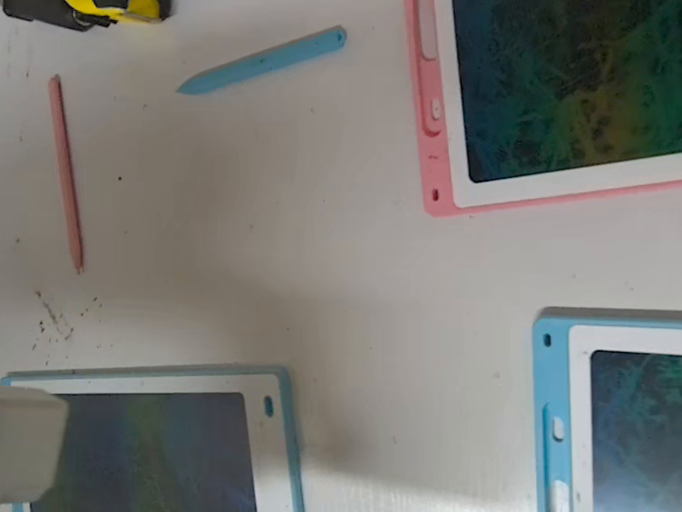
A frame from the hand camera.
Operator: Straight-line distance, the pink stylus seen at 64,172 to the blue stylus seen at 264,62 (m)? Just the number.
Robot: 0.178
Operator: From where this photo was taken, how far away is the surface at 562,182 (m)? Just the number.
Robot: 0.226
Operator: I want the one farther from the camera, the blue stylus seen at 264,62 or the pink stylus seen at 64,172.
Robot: pink stylus
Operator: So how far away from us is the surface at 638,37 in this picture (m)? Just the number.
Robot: 0.204
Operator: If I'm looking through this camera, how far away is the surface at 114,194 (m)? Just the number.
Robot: 0.408
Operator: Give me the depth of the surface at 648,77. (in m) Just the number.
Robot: 0.203
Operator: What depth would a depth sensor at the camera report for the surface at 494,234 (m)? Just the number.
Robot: 0.249
